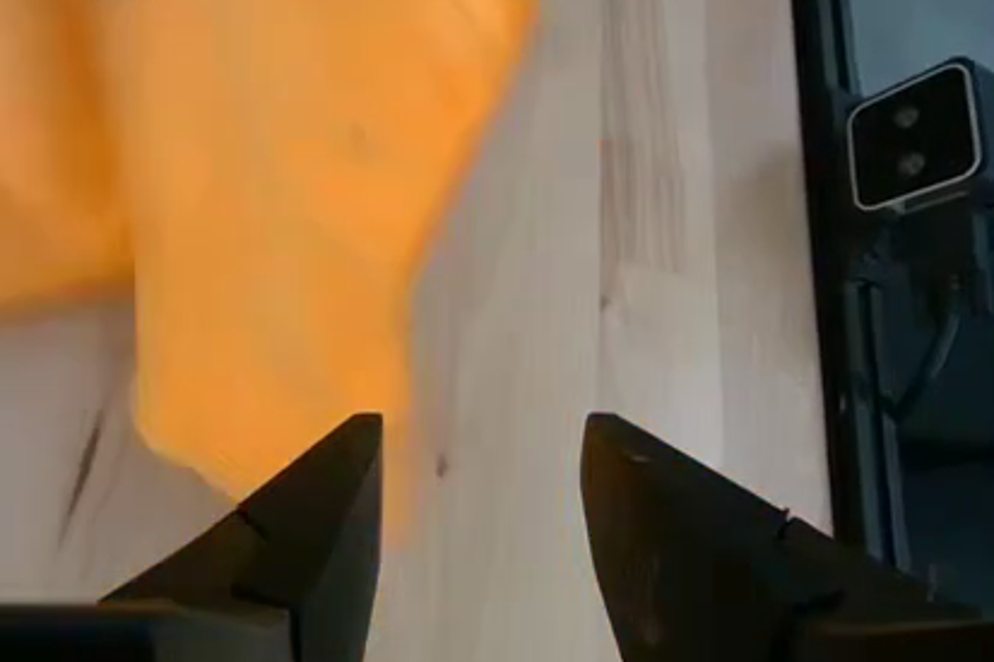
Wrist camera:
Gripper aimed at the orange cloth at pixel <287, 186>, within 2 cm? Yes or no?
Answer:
no
